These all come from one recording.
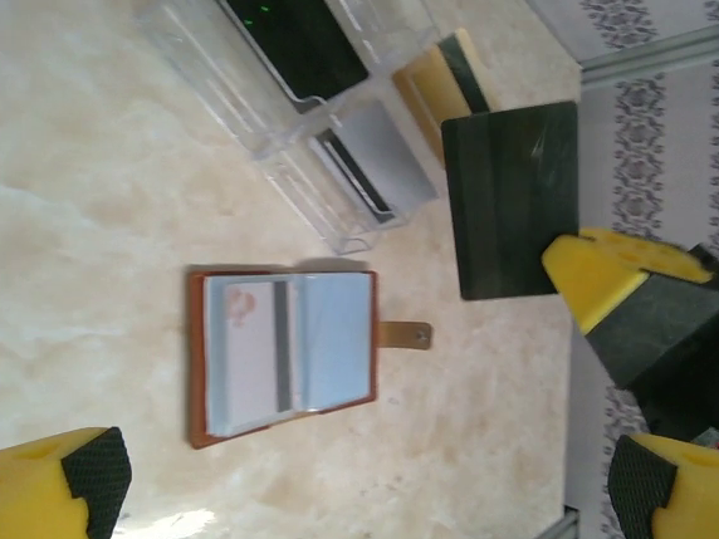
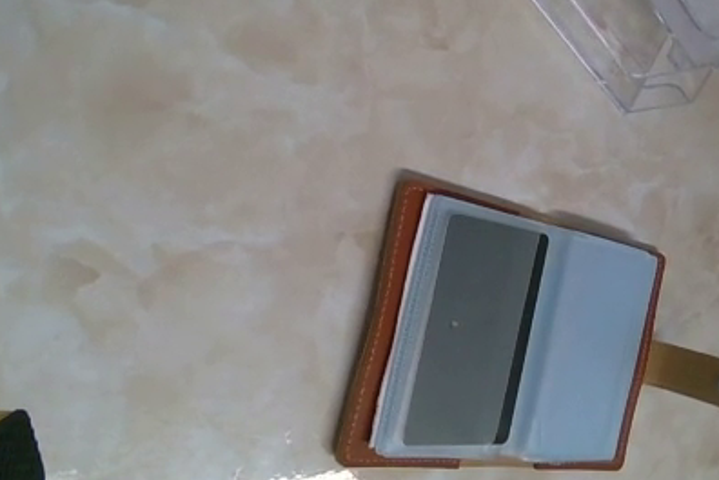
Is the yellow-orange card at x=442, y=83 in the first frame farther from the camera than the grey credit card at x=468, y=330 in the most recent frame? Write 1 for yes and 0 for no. 1
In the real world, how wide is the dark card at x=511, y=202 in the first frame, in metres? 0.054
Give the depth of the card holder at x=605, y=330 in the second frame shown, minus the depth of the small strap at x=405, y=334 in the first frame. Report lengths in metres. -0.076
